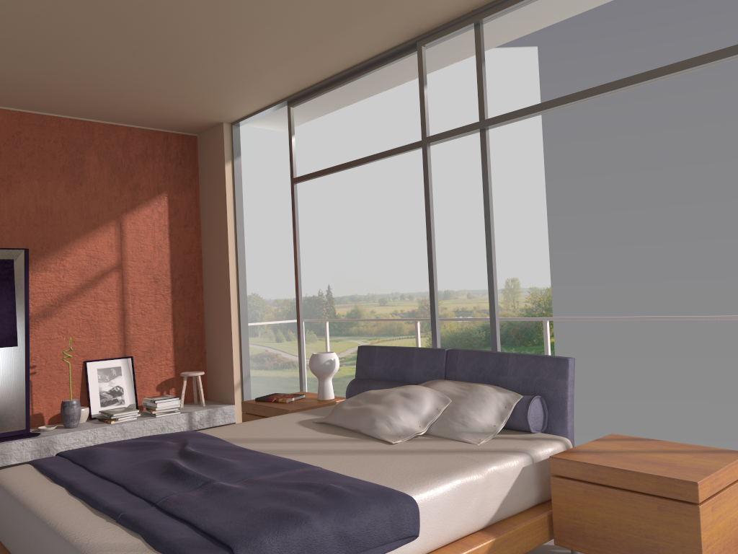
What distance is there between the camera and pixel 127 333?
20.9 feet

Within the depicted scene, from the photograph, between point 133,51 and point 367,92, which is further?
point 367,92

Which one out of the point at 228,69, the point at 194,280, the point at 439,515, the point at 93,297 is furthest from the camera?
the point at 194,280

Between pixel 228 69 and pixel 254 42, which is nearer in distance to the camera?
pixel 254 42

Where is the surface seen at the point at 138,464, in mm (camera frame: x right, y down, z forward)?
(-1044, 845, 2889)

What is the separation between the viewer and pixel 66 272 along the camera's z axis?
602 cm

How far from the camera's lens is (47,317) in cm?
589

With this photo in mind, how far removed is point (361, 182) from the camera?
23.6m

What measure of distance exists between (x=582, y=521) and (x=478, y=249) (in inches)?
840

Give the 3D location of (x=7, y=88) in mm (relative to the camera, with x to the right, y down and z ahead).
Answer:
(-2980, -1554, 5270)

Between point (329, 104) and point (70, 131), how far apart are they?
249 centimetres

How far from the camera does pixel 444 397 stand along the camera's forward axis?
3.43 metres

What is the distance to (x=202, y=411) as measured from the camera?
6235 mm

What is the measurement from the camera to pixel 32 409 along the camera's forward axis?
577cm

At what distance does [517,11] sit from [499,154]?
66.0ft

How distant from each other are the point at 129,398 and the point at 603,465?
16.2ft

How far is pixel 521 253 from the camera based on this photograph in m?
23.7

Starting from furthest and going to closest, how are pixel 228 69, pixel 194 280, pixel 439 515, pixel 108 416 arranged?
1. pixel 194 280
2. pixel 108 416
3. pixel 228 69
4. pixel 439 515

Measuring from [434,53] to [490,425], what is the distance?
3.03 metres

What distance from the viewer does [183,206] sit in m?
6.84

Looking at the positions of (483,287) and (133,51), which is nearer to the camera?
(133,51)

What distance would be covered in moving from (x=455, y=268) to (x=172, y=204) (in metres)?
17.7

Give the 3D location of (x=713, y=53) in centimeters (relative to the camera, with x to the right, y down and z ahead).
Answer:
(169, -109, 314)
